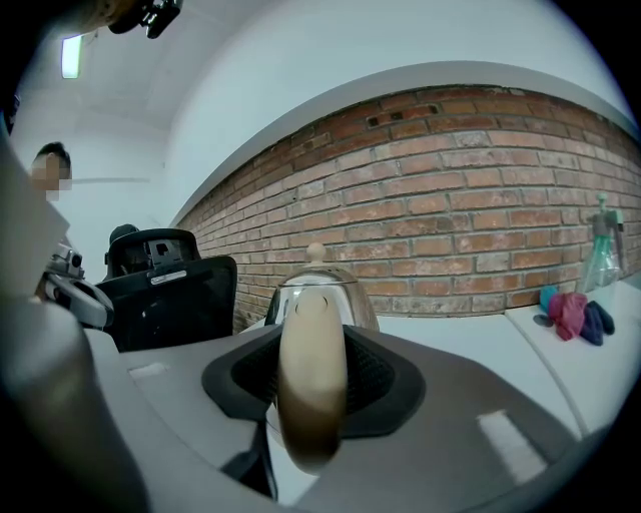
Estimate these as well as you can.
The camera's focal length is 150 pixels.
Q1. What's the depth to the surface at (238, 194) in centimeters? A rough figure will do.
A1. 77

Q2. What's the distance from my viewpoint to the surface at (416, 294) in centimeters? A rough figure will do.
A2. 40

Q3. What's the camera depth reading for the surface at (335, 178) in centimeters? A rough figure will do.
A3. 49

Q4. What's the depth to the surface at (436, 135) in centimeters? A rough figure will do.
A4. 31

Q5. The surface at (238, 148) or the surface at (184, 241): which one is farther away from the camera?
A5. surface at (238, 148)

Q6. Range to the surface at (380, 234) in centimeters? A rough figure will do.
A6. 44

